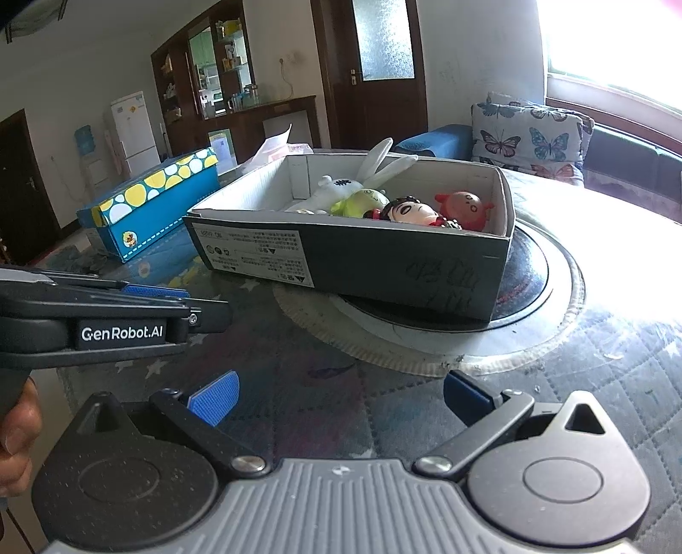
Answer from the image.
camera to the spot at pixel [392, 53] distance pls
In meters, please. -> Approximately 1.938 meters
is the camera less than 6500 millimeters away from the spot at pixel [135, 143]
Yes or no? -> Yes
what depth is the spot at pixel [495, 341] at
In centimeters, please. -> Approximately 20.4 centimeters
